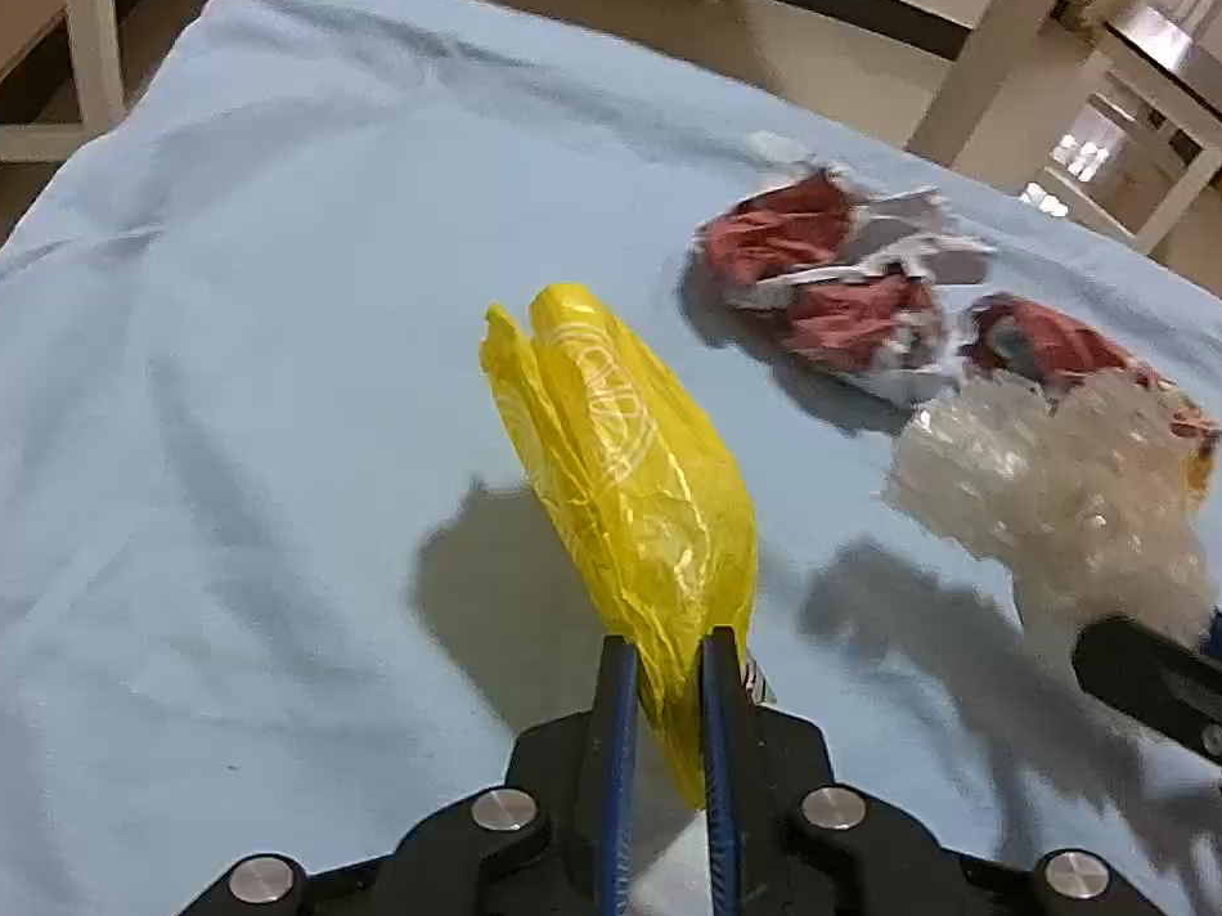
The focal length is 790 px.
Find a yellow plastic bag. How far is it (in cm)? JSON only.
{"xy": [627, 456], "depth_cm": 13.6}
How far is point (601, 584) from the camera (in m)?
0.128
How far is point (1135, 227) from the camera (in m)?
1.614
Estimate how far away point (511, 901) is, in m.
0.069
